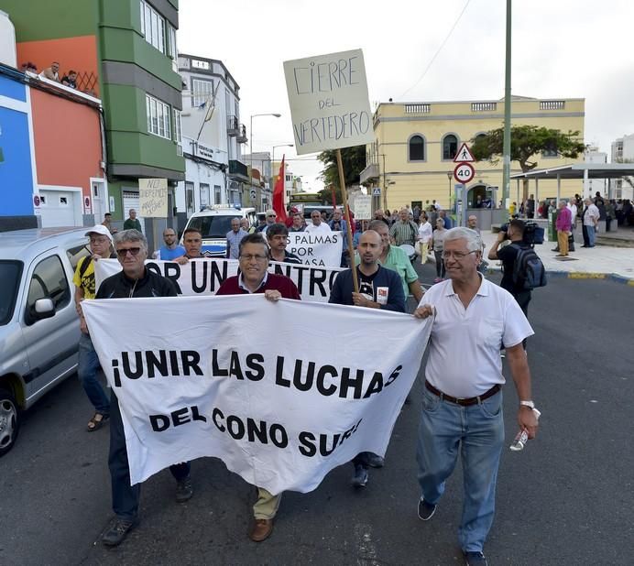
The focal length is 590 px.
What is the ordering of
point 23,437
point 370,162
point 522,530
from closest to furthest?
point 522,530
point 23,437
point 370,162

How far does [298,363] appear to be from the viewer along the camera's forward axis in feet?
11.9

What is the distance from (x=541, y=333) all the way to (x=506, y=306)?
6.36 m

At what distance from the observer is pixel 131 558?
341 cm

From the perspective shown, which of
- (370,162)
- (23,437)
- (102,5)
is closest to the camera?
(23,437)

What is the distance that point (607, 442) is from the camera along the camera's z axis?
4.89m

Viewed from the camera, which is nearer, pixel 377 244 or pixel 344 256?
pixel 377 244

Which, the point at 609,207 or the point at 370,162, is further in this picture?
the point at 370,162

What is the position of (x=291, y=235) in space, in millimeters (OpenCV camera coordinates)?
(-484, -907, 11289)

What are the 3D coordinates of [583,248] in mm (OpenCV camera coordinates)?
(10252, -1323, 22625)

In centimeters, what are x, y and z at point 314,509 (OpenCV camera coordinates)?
(-2, 152, 394)

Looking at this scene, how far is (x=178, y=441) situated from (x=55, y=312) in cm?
274

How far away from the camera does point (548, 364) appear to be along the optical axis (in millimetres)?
7281

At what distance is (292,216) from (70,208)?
28.5 feet

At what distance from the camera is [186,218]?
30375mm

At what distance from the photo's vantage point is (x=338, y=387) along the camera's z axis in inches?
141

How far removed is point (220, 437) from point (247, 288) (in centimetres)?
101

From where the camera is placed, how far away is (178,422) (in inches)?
151

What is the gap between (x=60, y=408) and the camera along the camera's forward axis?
6082 millimetres

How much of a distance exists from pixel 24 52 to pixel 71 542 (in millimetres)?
22532

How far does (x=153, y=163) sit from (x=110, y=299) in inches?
832

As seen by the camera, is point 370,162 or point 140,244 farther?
point 370,162

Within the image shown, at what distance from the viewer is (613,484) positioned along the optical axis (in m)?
4.16
